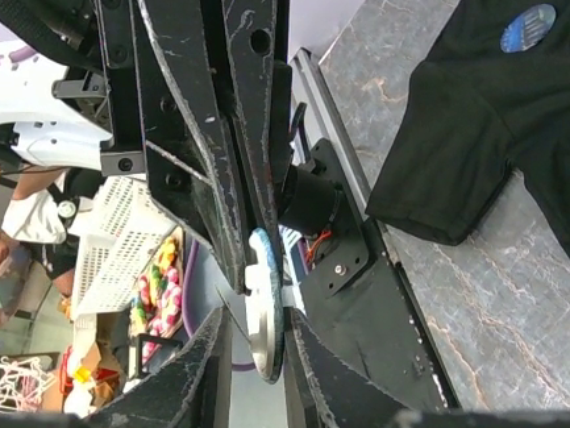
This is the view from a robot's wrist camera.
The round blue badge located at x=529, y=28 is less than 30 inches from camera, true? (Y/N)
Y

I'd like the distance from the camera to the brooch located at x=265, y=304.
5.3 inches

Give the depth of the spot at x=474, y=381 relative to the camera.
13.9 inches

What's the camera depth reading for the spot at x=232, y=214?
6.0 inches

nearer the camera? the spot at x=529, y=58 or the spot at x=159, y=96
the spot at x=159, y=96

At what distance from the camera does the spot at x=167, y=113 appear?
7.7 inches

